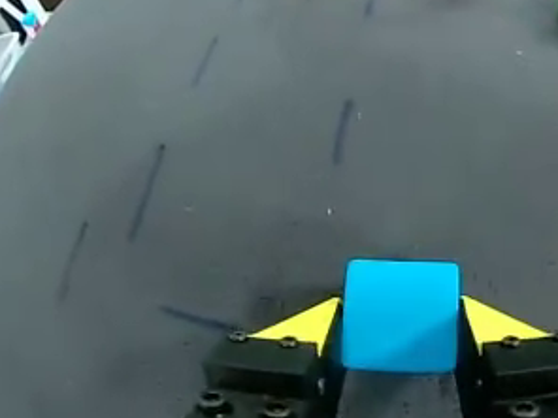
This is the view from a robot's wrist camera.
I need to know: is the spot at pixel (x=443, y=305) nearer the camera than the spot at pixel (x=189, y=377) is? Return a boolean.
Answer:
True
Please give distance of the spot at pixel (x=189, y=377) from the spot at pixel (x=443, y=305).
Answer:
3.7 in.
Which is the more distant of the spot at pixel (x=138, y=336) and the spot at pixel (x=285, y=373)?
Answer:
The spot at pixel (x=138, y=336).
checking depth order, the spot at pixel (x=547, y=14) or the spot at pixel (x=426, y=326) nearer the camera?
Answer:
The spot at pixel (x=426, y=326).
Estimate depth: the spot at pixel (x=494, y=401).
Answer:
2.5 in.
I'd like to know the distance between the spot at pixel (x=426, y=326) and the spot at pixel (x=285, y=373).
Answer:
1.7 in.
